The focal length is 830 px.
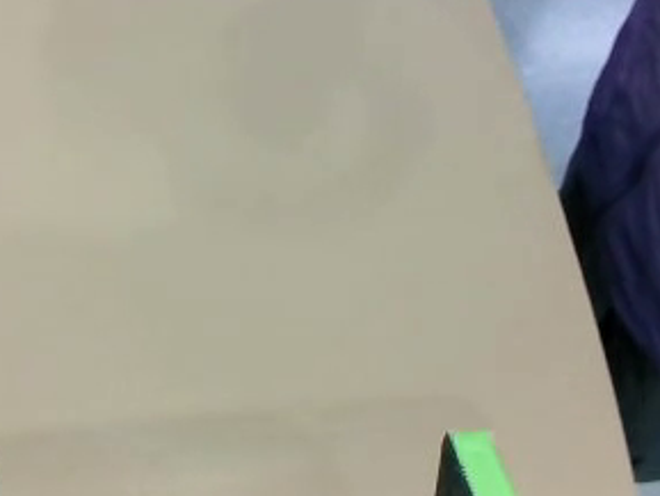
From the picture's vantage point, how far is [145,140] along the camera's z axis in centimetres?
56.3

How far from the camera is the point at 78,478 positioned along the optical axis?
0.457 m

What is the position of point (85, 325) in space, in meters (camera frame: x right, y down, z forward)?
(-0.151, 0.049, 0.501)

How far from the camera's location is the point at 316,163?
56.4 cm

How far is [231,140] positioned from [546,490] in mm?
310

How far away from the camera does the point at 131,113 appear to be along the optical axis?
573mm

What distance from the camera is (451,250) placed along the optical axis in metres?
0.542

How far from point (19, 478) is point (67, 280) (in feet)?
0.433

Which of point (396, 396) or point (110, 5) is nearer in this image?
point (396, 396)

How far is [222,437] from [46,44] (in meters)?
0.332

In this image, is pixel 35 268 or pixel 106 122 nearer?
pixel 35 268

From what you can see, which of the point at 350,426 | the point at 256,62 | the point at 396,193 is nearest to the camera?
the point at 350,426

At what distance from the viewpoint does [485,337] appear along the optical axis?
516mm

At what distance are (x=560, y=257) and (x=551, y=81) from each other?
1.349 m

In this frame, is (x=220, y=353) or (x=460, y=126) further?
(x=460, y=126)

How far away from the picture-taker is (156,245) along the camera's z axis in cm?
52.9

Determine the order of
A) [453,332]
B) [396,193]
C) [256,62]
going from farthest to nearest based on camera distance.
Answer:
[256,62] → [396,193] → [453,332]

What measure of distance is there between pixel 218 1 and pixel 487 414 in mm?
369

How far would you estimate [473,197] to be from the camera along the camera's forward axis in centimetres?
56.0

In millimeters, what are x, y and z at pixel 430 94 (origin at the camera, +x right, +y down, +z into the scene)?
(75, -110, 597)

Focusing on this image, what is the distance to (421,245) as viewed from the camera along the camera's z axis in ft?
1.776

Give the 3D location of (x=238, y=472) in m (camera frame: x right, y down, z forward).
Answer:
(-0.051, 0.130, 0.468)

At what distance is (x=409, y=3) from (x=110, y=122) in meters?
0.252
